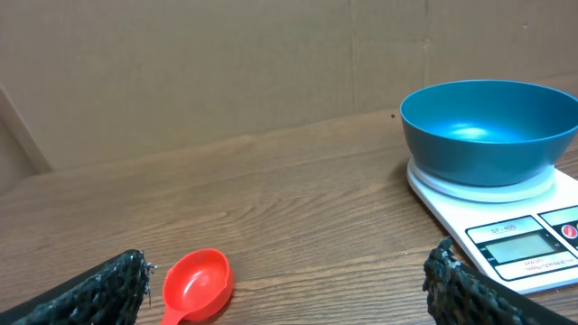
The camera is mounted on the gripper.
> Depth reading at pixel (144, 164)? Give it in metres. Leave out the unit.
0.570
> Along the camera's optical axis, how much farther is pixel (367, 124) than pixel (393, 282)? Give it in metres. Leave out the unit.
0.292
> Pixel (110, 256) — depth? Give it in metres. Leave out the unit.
0.359
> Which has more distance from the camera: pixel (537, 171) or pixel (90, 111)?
pixel (90, 111)
